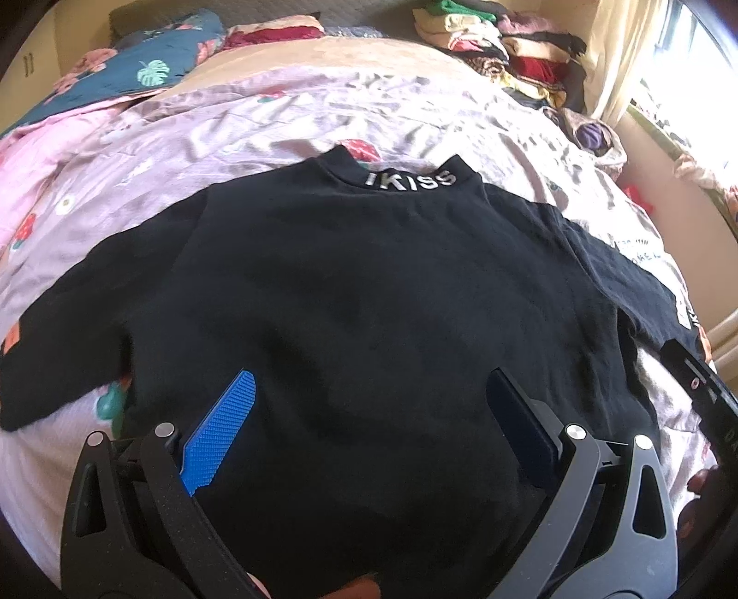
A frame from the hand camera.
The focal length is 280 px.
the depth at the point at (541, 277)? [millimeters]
211 millimeters

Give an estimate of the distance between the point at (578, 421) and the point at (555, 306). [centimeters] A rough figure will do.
10 centimeters

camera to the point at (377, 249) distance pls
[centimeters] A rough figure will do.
20 centimeters

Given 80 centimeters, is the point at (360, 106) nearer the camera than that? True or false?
true

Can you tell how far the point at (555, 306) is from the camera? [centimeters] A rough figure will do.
20 centimeters

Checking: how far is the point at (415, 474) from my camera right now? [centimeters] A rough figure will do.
12 centimeters

